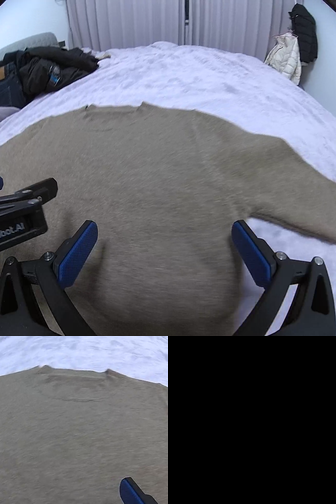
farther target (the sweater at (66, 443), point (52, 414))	point (52, 414)
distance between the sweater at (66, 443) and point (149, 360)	318 mm
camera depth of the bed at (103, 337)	429 mm
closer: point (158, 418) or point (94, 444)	point (94, 444)
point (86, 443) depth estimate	175 mm
